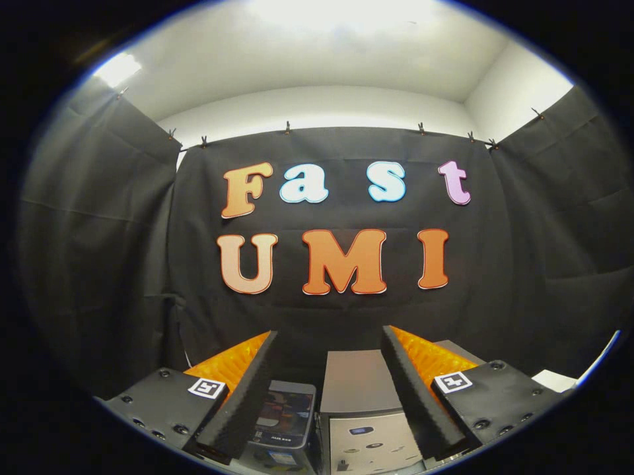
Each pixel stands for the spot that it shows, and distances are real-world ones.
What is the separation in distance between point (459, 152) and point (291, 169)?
1.084 m

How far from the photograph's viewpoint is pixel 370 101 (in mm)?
1534

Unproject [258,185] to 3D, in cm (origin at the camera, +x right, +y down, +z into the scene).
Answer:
(-31.8, -32.7, 111.5)

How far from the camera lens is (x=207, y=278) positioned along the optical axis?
1.025 metres

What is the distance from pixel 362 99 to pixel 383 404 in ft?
7.284

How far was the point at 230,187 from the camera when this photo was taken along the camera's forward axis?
3.706 feet

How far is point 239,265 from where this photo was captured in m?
1.017

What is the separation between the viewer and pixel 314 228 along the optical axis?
1018 mm

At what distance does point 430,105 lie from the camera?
151.1 centimetres

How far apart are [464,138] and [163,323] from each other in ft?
7.343

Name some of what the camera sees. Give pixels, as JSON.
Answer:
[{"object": "small grey washing machine", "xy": [360, 409]}, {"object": "white sheet", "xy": [555, 379]}]

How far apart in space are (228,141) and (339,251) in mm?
1112

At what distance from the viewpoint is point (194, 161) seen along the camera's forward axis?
1.183 metres

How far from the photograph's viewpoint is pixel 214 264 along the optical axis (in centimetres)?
103.7

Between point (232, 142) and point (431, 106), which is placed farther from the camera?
point (431, 106)

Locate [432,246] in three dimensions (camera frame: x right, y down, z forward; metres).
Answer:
(0.560, 0.045, 0.943)

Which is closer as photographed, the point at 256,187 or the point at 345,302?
the point at 345,302

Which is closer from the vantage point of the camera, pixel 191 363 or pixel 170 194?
pixel 191 363
